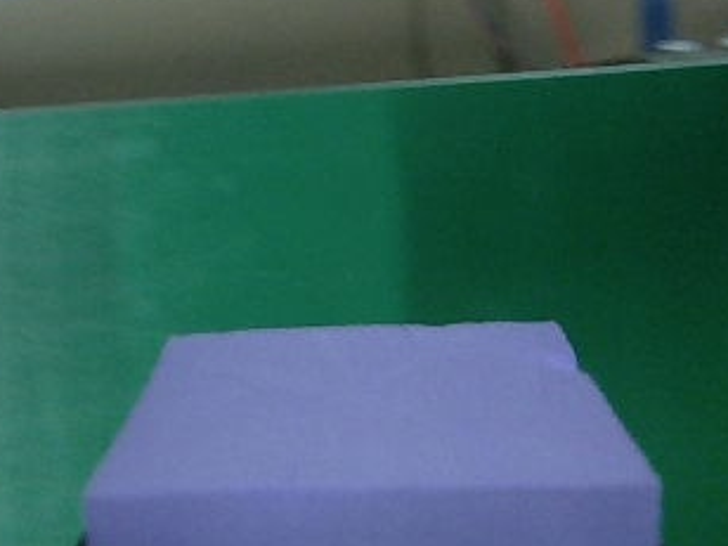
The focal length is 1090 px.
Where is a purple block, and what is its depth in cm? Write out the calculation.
Location: (339, 514)
Endpoints: (86, 512), (658, 512)
Apparent span = 658 - 86 = 572 px
Real span ≈ 6.1 cm
Depth = focal length * real span / apparent span = 1090 * 6.1 / 572 = 11.6 cm
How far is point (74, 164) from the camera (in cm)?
25.4
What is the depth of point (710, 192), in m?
0.254
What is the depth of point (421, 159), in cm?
25.6
